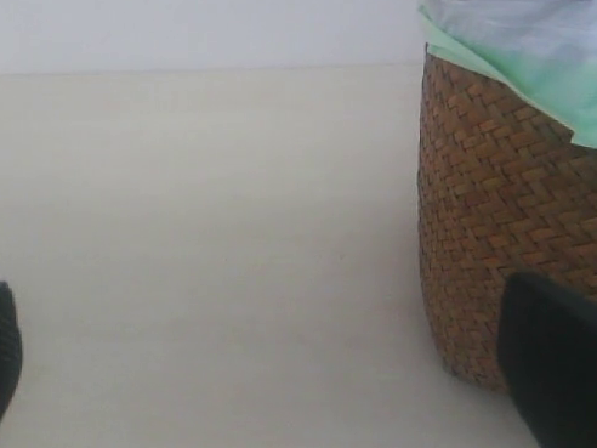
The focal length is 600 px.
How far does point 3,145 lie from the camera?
55.5cm

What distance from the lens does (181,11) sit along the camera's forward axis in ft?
2.10

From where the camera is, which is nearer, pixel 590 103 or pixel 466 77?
pixel 590 103

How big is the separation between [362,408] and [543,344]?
0.721ft

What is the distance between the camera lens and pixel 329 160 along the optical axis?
1.681 ft

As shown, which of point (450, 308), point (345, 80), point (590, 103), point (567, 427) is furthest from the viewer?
point (345, 80)

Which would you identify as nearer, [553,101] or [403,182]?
[553,101]

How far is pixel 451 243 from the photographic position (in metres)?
0.28

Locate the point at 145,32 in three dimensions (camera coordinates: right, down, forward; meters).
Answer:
(-0.173, -0.216, 0.655)

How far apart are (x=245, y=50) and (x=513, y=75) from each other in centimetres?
50.0

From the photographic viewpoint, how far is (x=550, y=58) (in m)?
0.20

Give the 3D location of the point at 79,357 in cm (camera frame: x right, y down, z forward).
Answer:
(-12.7, 7.7, 34.8)

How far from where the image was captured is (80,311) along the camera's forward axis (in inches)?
14.84

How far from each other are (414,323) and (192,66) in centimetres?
44.3

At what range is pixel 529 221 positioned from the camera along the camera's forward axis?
0.24 metres

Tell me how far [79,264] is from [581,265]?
1.035 ft

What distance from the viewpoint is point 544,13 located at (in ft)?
0.66

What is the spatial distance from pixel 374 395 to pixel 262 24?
1.498 ft

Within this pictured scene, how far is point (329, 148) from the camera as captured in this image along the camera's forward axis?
0.53m

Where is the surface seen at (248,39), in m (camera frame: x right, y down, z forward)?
(-0.057, -0.208, 0.659)

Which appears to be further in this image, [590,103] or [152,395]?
[152,395]

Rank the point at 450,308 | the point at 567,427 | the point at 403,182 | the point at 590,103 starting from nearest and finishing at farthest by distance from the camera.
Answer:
the point at 567,427
the point at 590,103
the point at 450,308
the point at 403,182

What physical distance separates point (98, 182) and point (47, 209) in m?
0.05
